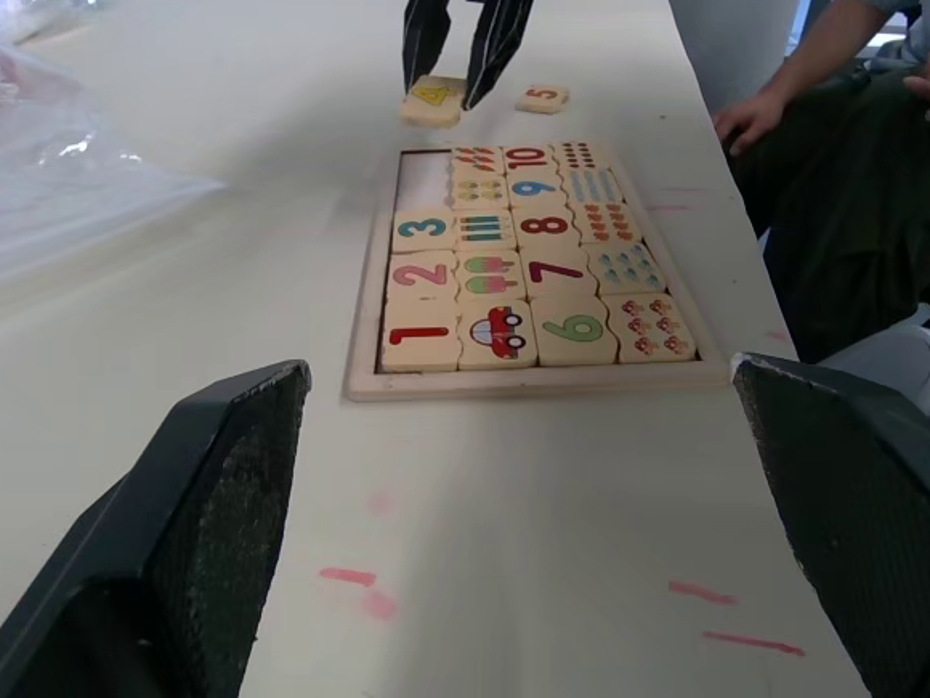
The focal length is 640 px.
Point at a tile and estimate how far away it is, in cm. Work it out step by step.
Pixel: (571, 329)
Edge pixels: (535, 332), (607, 330)
Size in pixels = √((607 - 535)² + (332 - 330)²) = 72 px
Physical size ≈ 2.7 cm
Depth = focal length × physical size / size in pixels = 640 × 2.7 / 72 = 24.0 cm
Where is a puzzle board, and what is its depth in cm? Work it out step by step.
Pixel: (521, 276)
Edge pixels: (364, 277), (673, 262)
Size in pixels = √((673 - 364)² + (277 - 262)²) = 309 px
Physical size ≈ 13.1 cm
Depth = focal length × physical size / size in pixels = 640 × 13.1 / 309 = 27.1 cm
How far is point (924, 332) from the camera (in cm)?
37.9
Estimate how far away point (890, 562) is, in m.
0.067
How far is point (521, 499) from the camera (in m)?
0.180
